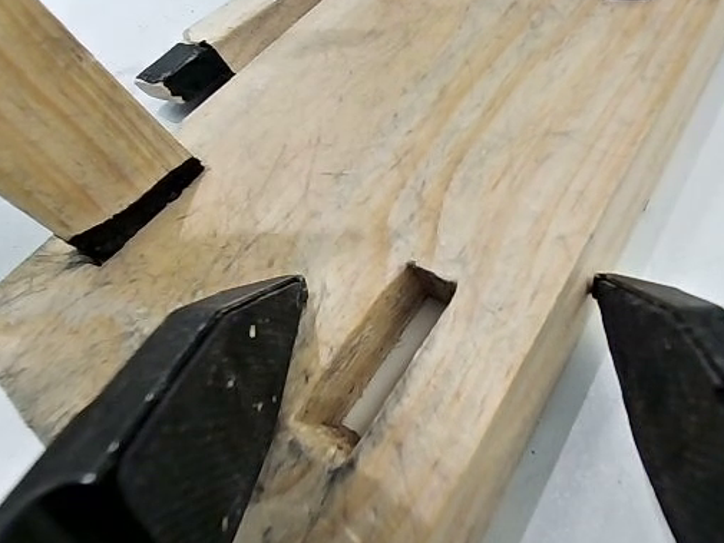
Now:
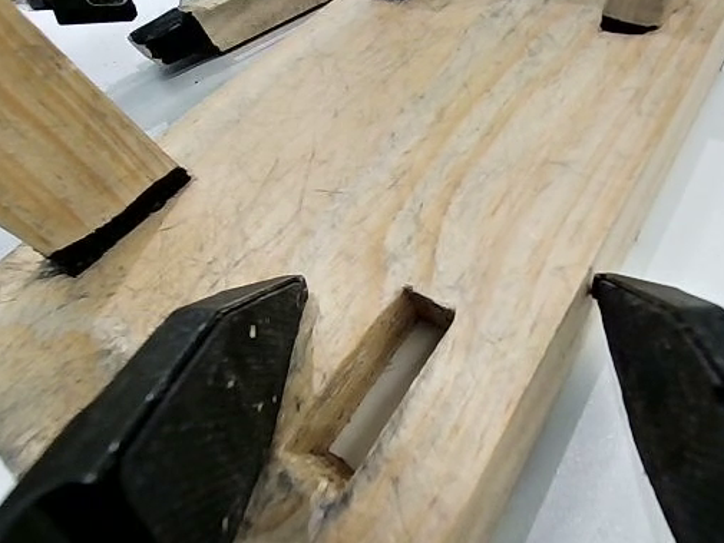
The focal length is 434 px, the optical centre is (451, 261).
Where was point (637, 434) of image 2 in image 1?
on the gripper
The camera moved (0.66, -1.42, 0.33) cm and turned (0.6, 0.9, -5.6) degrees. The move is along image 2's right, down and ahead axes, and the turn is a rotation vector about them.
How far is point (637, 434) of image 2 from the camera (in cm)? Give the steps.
Match in image 1: it moves with the camera, so can't triangulate
Estimated depth ≈ 7.7 cm
